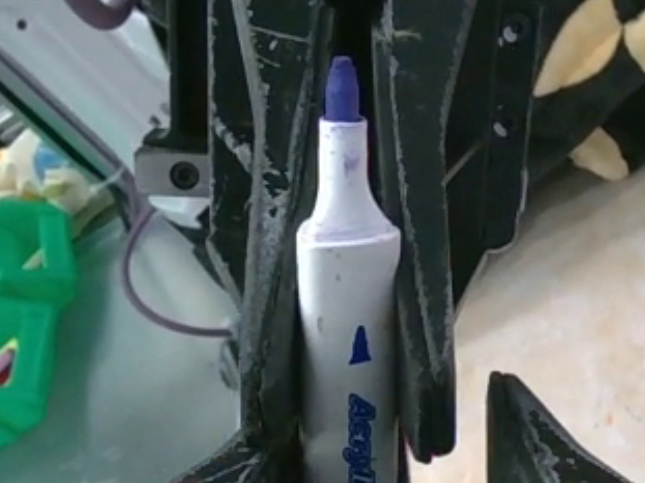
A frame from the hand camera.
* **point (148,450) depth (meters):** 0.699
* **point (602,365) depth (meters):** 0.493
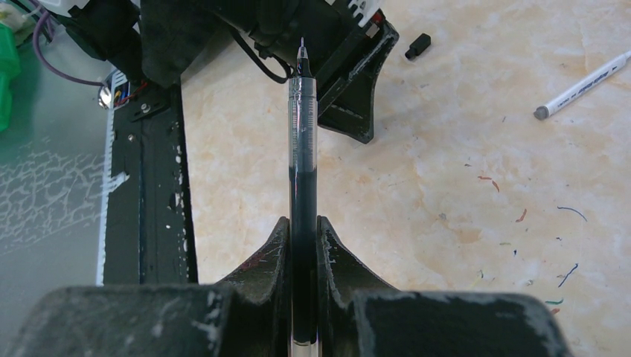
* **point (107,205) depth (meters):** 0.433
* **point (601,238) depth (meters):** 0.255
